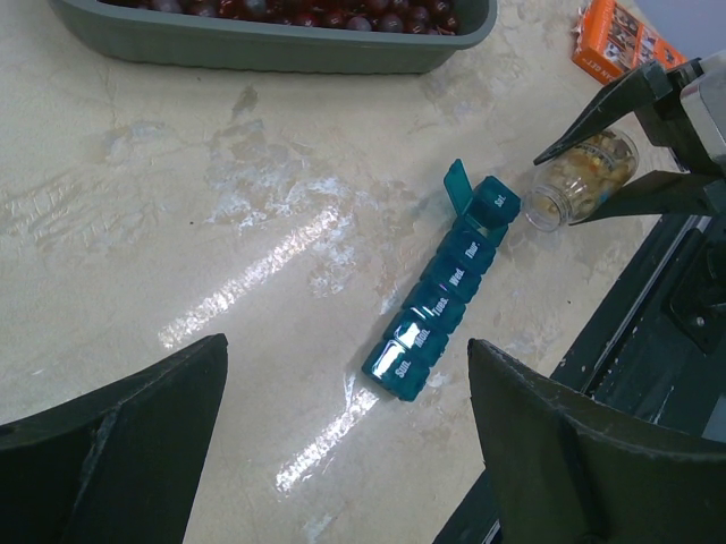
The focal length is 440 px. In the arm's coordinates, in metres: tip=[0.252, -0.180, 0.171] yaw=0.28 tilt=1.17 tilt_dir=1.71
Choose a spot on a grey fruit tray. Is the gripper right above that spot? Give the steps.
Grey fruit tray: at (283, 45)
Spot straight below the gripper: (277, 382)
Error right in the picture ~ -0.019 m
Error up in the picture ~ 0.224 m
Picture right, in the arm's axes = (cos(yaw), sin(yaw)) = (cos(0.28), sin(0.28)) = (0.961, 0.276)
Picture up, in the arm's axes = (-sin(yaw), cos(yaw)) = (-0.276, 0.961)
Move = error right * picture right + error up * picture up = -0.019 * (0.961, 0.276) + 0.224 * (-0.276, 0.961) = (-0.080, 0.210) m
Goal = tip + move = (0.252, -0.180) + (-0.080, 0.210) = (0.172, 0.030) m
Length of the move = sqrt((-0.080)**2 + 0.210**2) = 0.225 m
Lined up (within 0.02 m)? 0.225 >= 0.02, so no
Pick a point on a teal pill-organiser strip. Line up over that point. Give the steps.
Teal pill-organiser strip: at (445, 304)
Spot straight below the gripper: (277, 382)
Error right in the picture ~ 0.115 m
Error up in the picture ~ 0.057 m
Picture right, in the arm's axes = (cos(yaw), sin(yaw)) = (cos(0.28), sin(0.28)) = (0.961, 0.276)
Picture up, in the arm's axes = (-sin(yaw), cos(yaw)) = (-0.276, 0.961)
Move = error right * picture right + error up * picture up = 0.115 * (0.961, 0.276) + 0.057 * (-0.276, 0.961) = (0.095, 0.087) m
Goal = tip + move = (0.252, -0.180) + (0.095, 0.087) = (0.347, -0.093) m
Length of the move = sqrt(0.095**2 + 0.087**2) = 0.129 m
Already lined up (within 0.02 m)? 0.129 >= 0.02, so no
